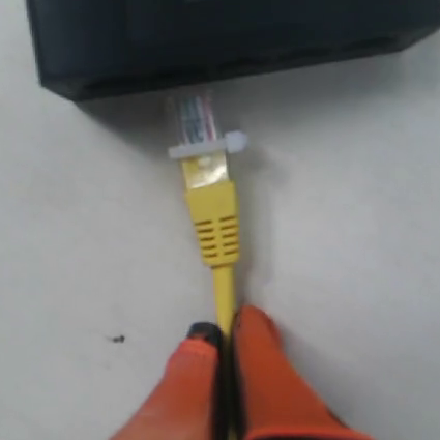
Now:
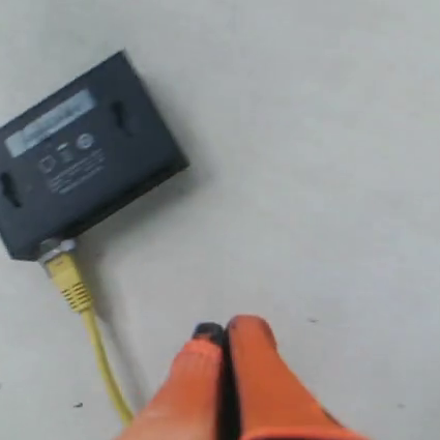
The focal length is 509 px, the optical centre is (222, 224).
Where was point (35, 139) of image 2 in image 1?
out of view
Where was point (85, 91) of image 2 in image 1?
out of view
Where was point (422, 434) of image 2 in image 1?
out of view
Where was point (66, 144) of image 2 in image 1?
out of view
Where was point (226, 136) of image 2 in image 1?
out of view
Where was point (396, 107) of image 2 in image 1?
out of view
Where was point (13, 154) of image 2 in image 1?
out of view
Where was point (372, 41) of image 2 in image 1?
out of view
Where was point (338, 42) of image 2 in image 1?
out of view
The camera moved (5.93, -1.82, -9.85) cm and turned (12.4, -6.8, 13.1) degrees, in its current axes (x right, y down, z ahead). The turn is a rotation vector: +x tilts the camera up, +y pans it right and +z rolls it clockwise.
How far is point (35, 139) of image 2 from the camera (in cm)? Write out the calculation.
In image 1: out of view, so can't triangulate
Depth by eye ≈ 21.2 cm
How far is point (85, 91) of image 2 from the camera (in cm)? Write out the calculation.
In image 1: out of view, so can't triangulate
Depth by eye ≈ 21.2 cm
